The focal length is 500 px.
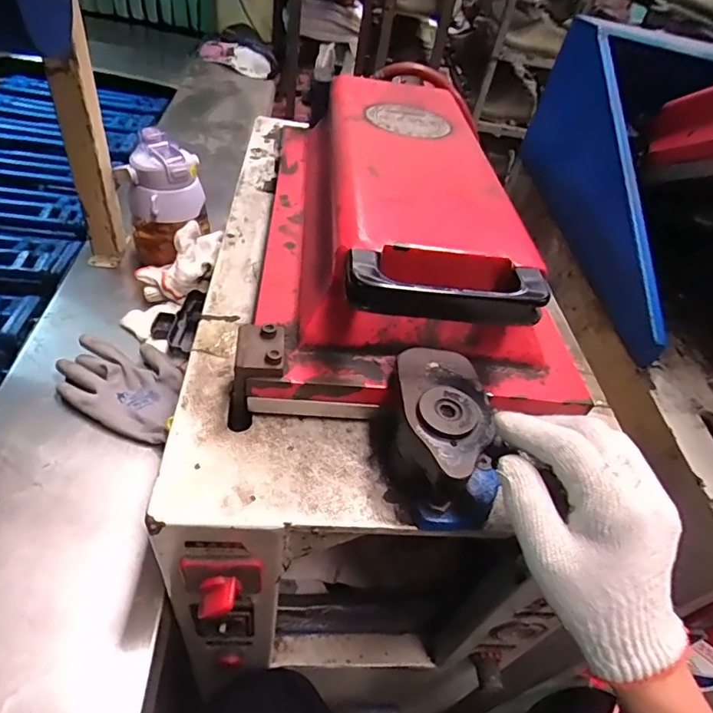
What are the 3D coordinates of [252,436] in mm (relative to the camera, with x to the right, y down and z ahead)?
(-82, 63, 391)

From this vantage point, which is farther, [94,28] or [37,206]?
[94,28]

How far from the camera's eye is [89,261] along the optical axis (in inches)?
28.97

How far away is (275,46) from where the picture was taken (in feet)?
5.18

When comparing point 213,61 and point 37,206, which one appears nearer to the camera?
point 37,206

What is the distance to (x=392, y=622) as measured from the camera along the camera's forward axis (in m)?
0.64

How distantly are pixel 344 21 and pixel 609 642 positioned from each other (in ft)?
5.63

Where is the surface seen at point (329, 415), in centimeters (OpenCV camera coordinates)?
(-2.3, 5.0, 41.5)

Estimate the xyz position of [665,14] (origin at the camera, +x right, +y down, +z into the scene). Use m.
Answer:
(0.708, -0.784, 1.138)

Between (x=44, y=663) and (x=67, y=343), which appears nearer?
(x=44, y=663)

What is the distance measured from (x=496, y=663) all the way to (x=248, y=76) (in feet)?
4.95

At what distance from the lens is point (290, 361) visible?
39.0cm

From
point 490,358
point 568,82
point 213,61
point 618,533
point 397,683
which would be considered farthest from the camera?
point 213,61

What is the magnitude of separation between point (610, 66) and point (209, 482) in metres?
0.70

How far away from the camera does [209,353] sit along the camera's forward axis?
44.4cm

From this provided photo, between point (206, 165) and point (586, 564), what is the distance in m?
1.03

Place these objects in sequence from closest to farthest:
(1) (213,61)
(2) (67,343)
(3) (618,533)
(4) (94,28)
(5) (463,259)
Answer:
1. (3) (618,533)
2. (5) (463,259)
3. (2) (67,343)
4. (1) (213,61)
5. (4) (94,28)

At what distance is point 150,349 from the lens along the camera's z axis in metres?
0.60

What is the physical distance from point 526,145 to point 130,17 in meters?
1.48

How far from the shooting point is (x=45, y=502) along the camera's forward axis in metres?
0.48

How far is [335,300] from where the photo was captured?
38.5cm

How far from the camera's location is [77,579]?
1.442ft

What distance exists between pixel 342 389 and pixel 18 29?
1.320 ft
